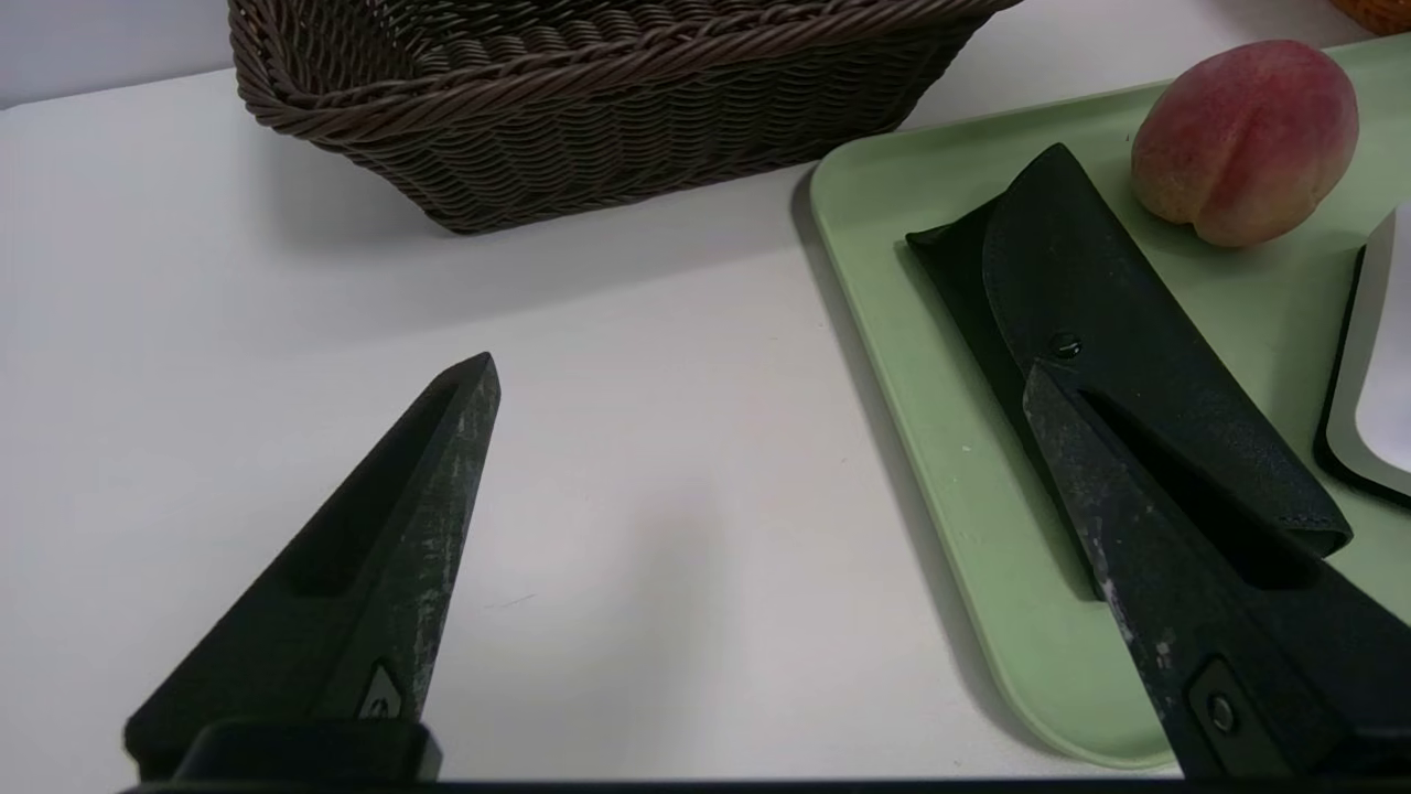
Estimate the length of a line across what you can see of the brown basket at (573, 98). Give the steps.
Actual size ≈ 26.5 cm
Opposite edges: (255, 117), (906, 117)
Size in pixels = 906 - 255 = 651 px
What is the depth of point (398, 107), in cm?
23.0
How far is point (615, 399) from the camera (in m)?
0.287
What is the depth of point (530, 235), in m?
0.332
